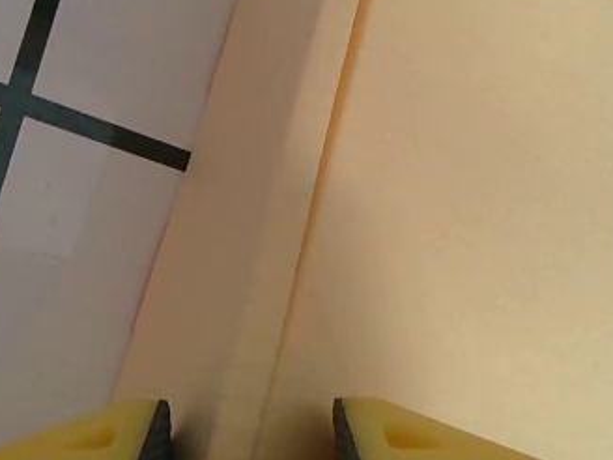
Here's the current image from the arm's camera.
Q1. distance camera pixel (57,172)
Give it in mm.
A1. 119 millimetres

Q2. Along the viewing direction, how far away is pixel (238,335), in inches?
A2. 3.6 inches

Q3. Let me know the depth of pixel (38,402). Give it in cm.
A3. 11.5 centimetres

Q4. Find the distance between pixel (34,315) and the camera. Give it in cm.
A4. 11.5 centimetres

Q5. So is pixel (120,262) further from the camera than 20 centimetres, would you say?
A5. No

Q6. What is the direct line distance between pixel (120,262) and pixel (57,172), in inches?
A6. 0.7 inches

